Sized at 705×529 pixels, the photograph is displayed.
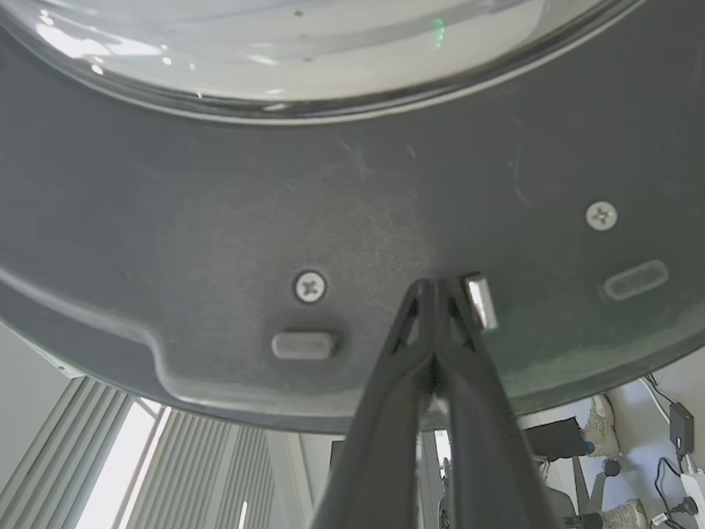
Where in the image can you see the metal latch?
[481,301]

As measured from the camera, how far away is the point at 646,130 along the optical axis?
0.12 m

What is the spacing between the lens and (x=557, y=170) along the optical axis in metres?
0.13

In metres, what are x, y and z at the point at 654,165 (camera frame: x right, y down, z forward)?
(0.093, -0.031, 0.119)

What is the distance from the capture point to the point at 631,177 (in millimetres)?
121

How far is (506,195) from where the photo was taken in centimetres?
13.1

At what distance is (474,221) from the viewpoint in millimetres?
132

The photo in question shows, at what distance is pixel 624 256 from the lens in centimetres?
11.7

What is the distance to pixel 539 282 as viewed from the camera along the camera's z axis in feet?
0.40

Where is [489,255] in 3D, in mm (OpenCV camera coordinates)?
(43, -3, 129)

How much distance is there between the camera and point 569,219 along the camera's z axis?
12.4 centimetres
